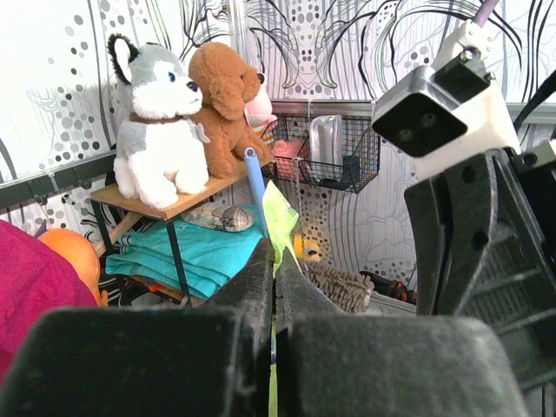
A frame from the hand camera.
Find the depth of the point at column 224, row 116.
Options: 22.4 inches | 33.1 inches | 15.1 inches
22.4 inches
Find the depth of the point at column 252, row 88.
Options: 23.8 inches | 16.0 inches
23.8 inches
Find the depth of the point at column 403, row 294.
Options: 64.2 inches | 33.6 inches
33.6 inches
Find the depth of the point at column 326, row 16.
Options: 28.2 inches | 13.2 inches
28.2 inches
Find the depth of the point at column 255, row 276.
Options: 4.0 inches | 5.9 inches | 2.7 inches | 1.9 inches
4.0 inches
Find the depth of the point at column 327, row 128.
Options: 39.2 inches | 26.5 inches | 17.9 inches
26.5 inches
